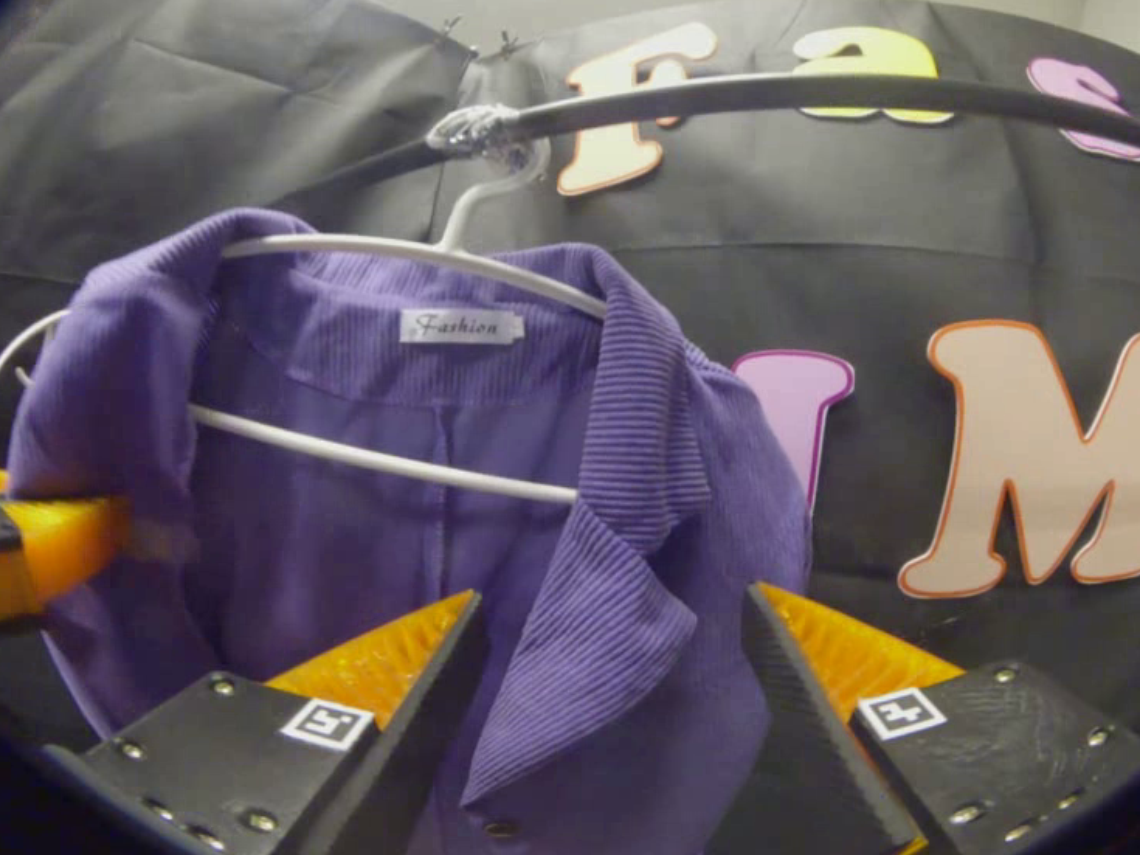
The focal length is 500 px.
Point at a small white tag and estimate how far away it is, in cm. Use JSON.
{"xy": [430, 325], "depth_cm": 18.5}
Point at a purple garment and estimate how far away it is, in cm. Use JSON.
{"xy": [292, 545], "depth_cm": 14.3}
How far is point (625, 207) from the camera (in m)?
0.621
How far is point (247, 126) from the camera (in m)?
0.453
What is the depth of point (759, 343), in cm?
50.8
